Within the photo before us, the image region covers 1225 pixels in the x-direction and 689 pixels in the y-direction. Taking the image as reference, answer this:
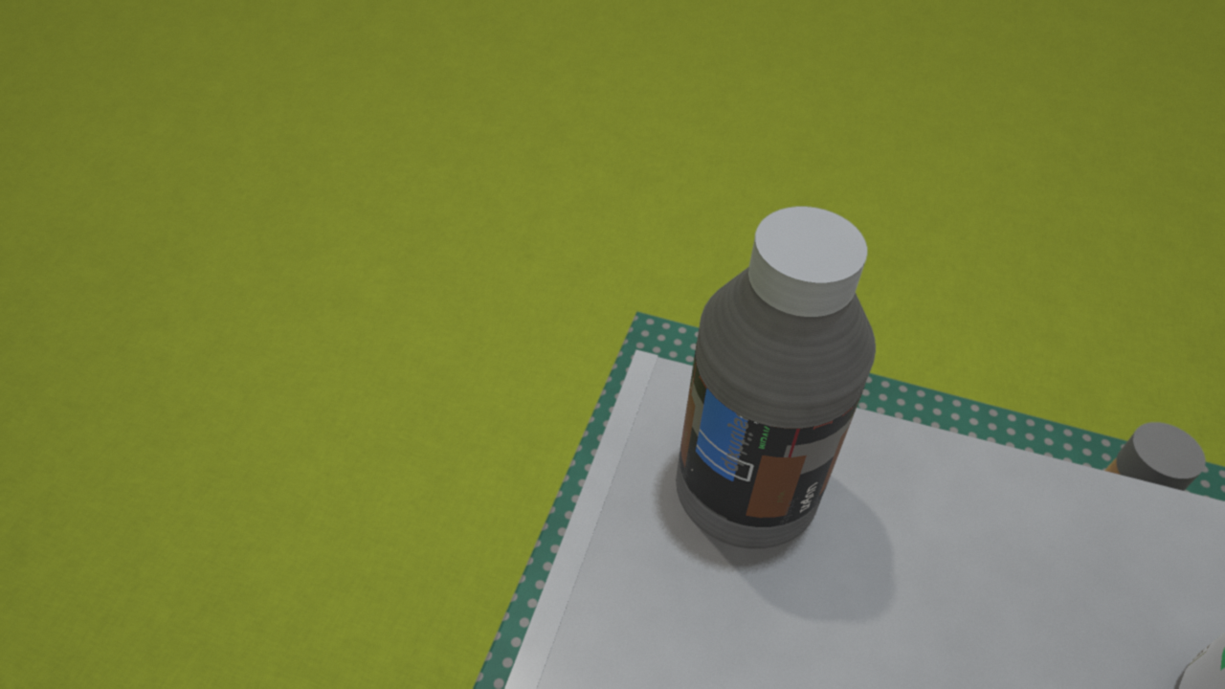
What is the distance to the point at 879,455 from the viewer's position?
0.351 meters

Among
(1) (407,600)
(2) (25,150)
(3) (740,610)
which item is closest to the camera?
(3) (740,610)

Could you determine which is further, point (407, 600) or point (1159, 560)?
point (407, 600)

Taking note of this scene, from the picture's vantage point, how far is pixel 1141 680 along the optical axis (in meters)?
0.297

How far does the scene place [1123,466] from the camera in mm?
418

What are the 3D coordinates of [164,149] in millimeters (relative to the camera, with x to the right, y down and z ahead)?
(-944, -410, 1958)

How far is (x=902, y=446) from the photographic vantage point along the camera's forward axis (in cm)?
35.4

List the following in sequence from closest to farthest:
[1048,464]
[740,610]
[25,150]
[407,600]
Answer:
[740,610]
[1048,464]
[407,600]
[25,150]

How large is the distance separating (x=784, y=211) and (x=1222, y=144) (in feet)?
7.565

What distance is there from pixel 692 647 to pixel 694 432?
2.72 inches

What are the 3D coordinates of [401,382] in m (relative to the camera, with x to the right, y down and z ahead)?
(-0.356, 0.064, 1.571)

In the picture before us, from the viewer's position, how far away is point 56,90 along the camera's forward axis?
2.084m

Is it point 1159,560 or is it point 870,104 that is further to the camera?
point 870,104

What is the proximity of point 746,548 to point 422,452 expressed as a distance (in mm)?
1212

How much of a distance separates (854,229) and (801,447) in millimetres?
67

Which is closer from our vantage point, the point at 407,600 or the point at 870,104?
the point at 407,600

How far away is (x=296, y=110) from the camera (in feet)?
6.774

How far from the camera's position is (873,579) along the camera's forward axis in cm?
31.7

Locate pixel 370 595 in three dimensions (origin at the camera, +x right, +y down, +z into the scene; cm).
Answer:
(-34.2, 35.6, 131.7)

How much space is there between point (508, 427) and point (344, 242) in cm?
55.2

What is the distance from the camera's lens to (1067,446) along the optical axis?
69.5 cm

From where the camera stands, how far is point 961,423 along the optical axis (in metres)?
0.705

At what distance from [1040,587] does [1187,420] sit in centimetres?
150.5
